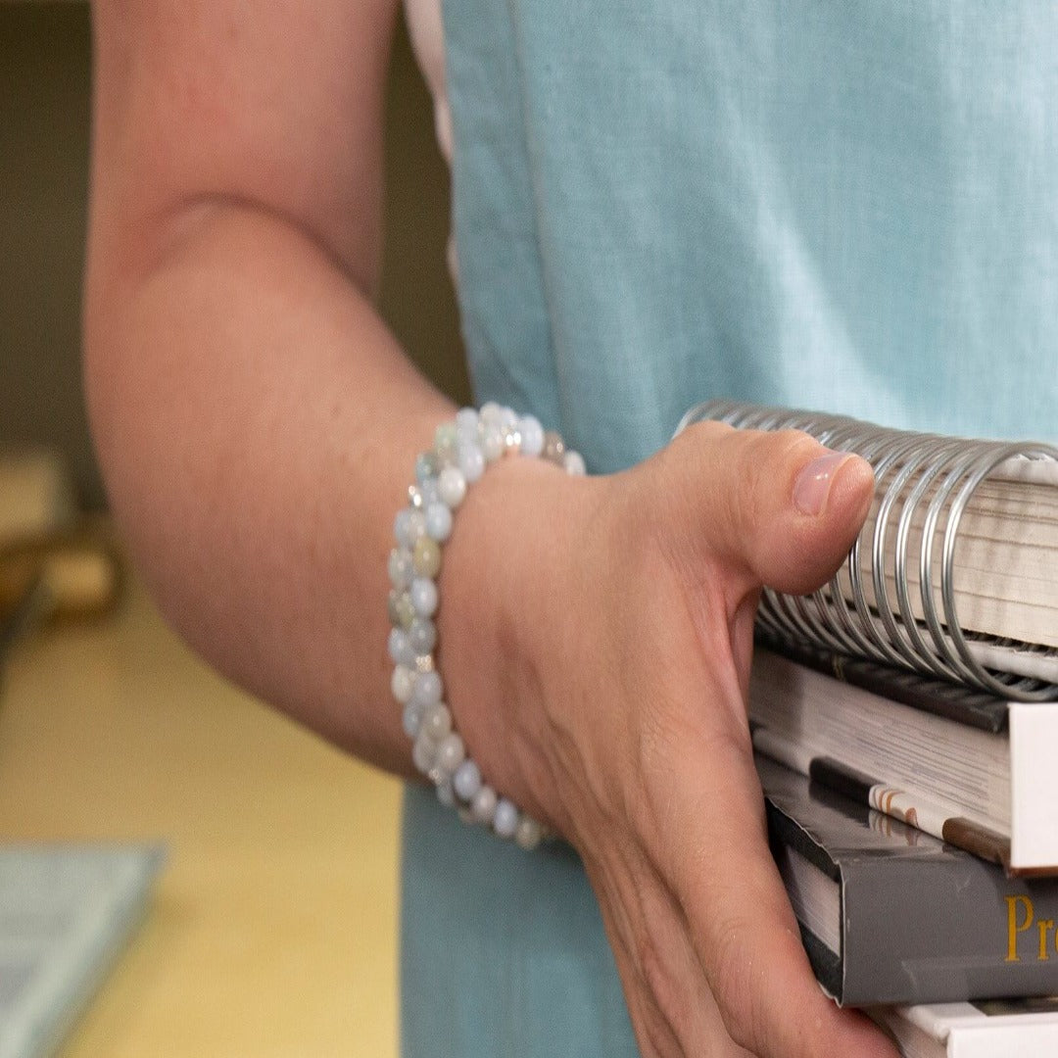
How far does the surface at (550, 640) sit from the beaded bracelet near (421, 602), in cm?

3.8 centimeters

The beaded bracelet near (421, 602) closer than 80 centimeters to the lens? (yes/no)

yes

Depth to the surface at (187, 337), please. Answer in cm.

39.3 centimeters

